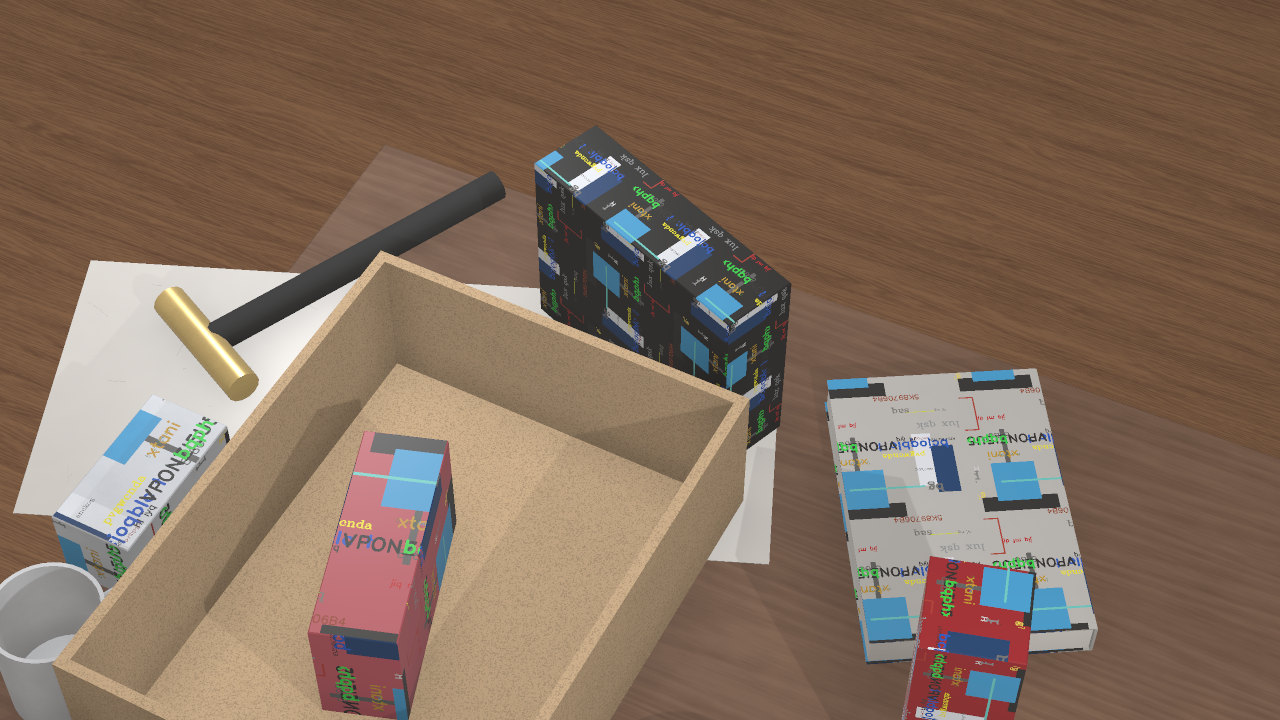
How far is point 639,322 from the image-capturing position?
1711mm

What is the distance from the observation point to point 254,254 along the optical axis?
2.726 meters

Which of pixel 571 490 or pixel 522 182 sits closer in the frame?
pixel 571 490

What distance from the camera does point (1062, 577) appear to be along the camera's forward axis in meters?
1.641

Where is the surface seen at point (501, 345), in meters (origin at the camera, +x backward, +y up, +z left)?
(-1.708, 0.011, 0.101)

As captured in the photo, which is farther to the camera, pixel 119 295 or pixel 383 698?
pixel 119 295

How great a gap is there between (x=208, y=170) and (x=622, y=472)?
4.058ft

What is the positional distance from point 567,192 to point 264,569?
34.8 centimetres

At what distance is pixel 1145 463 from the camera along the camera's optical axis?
1.739m

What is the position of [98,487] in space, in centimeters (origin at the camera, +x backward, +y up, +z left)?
(-163.8, -9.0, 38.0)

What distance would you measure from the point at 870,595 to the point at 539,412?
11.49 inches

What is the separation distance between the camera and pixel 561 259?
5.764 ft

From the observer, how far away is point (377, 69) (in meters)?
2.924

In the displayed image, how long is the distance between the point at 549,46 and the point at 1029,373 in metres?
1.326

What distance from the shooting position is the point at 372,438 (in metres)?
1.624

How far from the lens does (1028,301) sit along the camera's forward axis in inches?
105.66

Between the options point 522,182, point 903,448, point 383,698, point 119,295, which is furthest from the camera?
point 522,182
